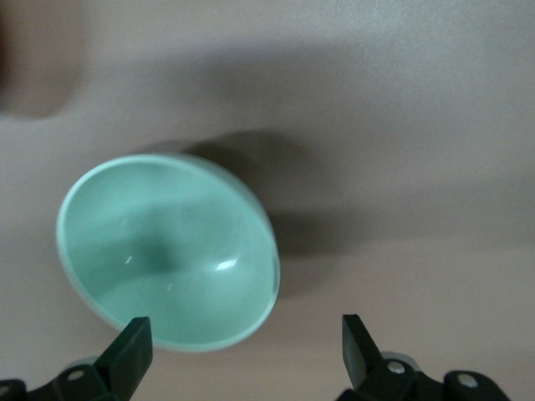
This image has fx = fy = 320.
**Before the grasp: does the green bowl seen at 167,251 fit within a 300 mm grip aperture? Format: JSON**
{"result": true}

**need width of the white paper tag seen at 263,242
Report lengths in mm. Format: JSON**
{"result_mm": null}

